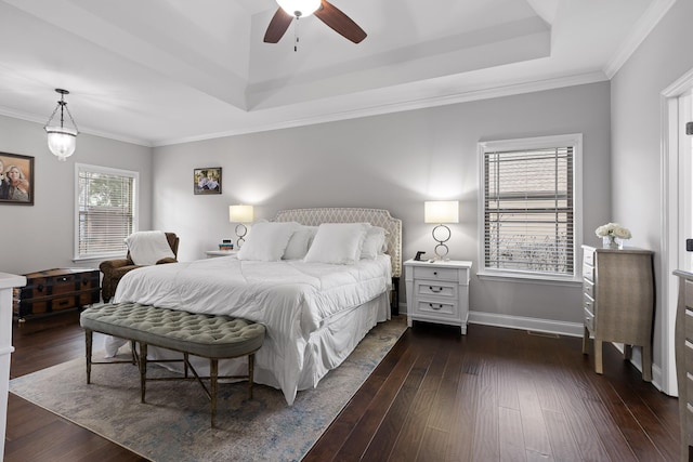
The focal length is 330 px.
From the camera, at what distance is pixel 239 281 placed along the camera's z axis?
2420 millimetres

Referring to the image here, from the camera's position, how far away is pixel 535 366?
273 cm

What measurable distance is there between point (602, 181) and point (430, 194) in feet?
5.64

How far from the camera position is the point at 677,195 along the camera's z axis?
2260 millimetres

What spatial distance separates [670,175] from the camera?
7.49 ft

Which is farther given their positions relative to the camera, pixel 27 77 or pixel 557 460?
pixel 27 77

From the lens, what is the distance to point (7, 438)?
1.80m

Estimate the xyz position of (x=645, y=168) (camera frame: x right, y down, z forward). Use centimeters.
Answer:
(237, -50, 262)

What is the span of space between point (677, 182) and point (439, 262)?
200 cm

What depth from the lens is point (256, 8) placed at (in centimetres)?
356

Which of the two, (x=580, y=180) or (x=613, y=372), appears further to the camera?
(x=580, y=180)

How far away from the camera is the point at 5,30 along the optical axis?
268 cm

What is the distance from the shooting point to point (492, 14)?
308 cm

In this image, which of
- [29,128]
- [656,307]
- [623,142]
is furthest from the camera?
[29,128]

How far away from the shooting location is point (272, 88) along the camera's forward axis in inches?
171

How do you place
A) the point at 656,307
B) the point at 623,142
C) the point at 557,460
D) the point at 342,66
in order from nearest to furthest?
1. the point at 557,460
2. the point at 656,307
3. the point at 623,142
4. the point at 342,66

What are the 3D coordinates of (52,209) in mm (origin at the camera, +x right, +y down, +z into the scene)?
(-4303, -317, 4855)

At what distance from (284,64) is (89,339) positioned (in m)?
3.44

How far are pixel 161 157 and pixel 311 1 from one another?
5263 millimetres

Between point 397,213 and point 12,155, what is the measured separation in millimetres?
5166

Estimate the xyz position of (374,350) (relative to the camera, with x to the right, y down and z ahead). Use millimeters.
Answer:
(256, 1105, 3078)

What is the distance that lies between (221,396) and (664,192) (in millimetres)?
3385

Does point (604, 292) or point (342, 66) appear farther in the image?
point (342, 66)
